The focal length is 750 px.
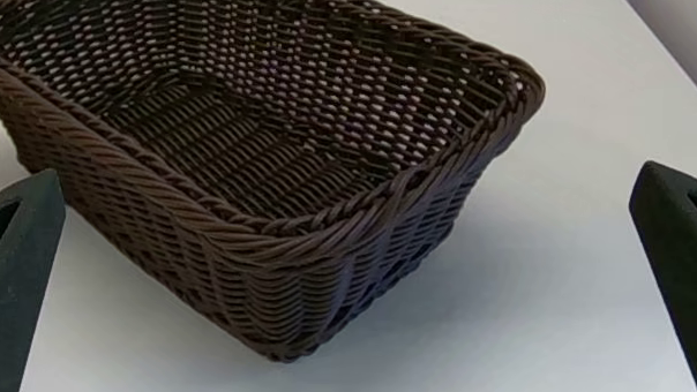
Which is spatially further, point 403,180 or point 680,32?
point 680,32

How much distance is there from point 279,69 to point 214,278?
0.220 meters

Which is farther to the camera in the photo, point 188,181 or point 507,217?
point 507,217

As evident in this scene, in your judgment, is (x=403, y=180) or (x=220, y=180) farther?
(x=220, y=180)

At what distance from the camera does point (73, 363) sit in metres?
0.379

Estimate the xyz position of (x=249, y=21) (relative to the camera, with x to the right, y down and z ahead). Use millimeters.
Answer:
(-73, -128, 550)

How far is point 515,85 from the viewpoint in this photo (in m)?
0.423

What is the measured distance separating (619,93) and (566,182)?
0.490 feet

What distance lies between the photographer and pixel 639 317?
1.484 feet

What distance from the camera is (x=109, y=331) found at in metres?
0.399

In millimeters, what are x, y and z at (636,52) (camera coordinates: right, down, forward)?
(257, -129, 720)

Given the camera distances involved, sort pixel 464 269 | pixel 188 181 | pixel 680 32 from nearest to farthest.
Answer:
pixel 188 181 → pixel 464 269 → pixel 680 32

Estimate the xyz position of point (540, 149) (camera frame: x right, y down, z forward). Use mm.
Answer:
(140, -34, 584)

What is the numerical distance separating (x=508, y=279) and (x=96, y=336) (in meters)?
0.246

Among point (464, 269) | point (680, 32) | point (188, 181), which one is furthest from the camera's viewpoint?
point (680, 32)

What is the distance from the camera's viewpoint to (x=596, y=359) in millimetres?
425

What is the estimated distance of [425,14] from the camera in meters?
0.750

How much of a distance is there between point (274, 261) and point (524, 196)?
26.5 cm

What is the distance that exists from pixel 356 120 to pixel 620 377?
227 mm

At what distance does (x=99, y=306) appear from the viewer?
16.29 inches

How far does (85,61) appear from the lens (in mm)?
527

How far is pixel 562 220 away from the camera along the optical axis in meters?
0.518

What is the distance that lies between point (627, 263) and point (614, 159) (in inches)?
4.59
